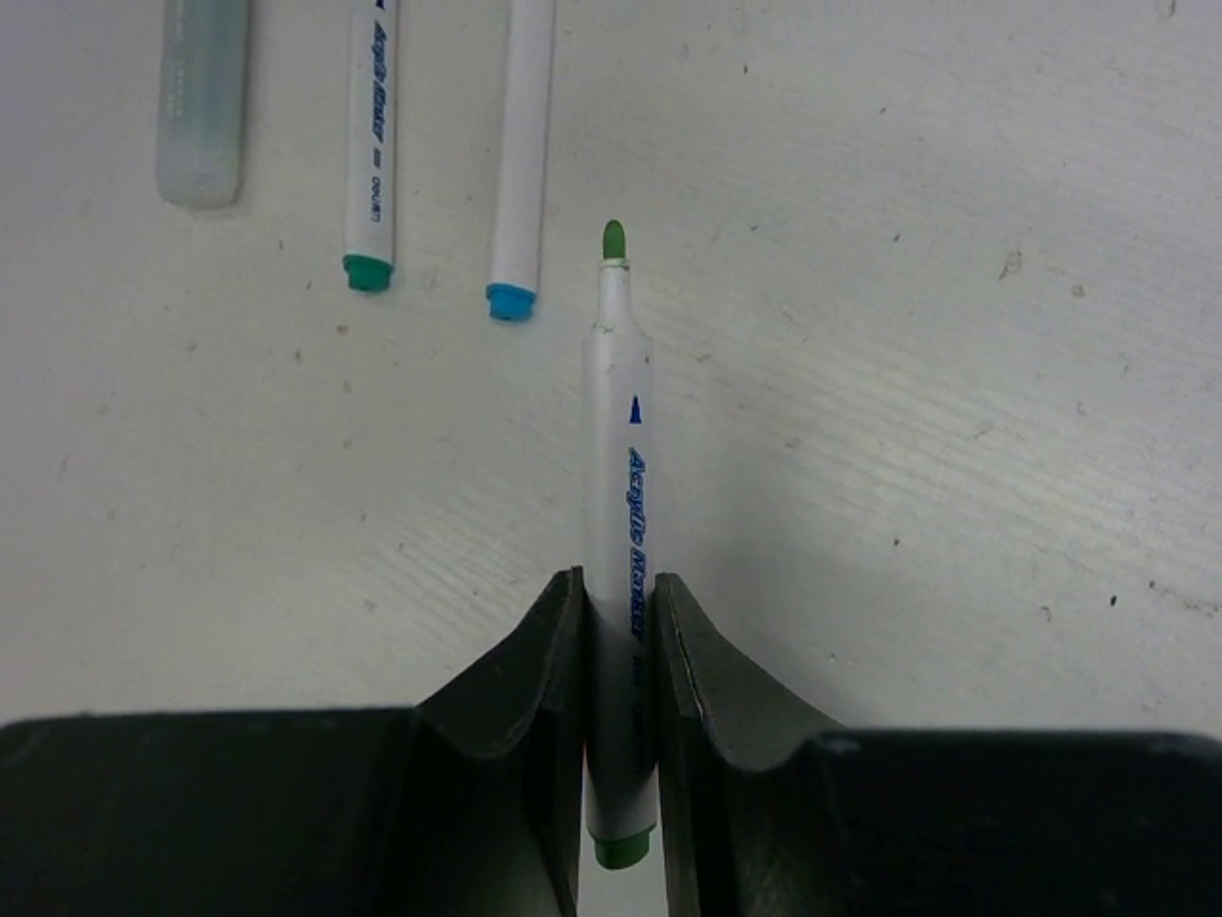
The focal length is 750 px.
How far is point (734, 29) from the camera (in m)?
0.19
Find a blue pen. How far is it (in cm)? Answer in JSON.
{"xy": [518, 153], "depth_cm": 19.7}
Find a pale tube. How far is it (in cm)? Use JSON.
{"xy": [199, 96], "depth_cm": 21.1}
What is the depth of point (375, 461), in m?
0.20
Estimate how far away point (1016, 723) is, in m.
0.16
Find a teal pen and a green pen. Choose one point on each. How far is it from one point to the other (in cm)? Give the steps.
Teal pen: at (371, 134), depth ≈ 20.1 cm
Green pen: at (621, 419), depth ≈ 13.4 cm
Offset in the image plane ≈ 10.6 cm
Depth offset = 20.1 - 13.4 = 6.7 cm
Distance = sqrt(offset in the image plane^2 + depth offset^2) = sqrt(10.6^2 + 6.7^2) = 12.5 cm
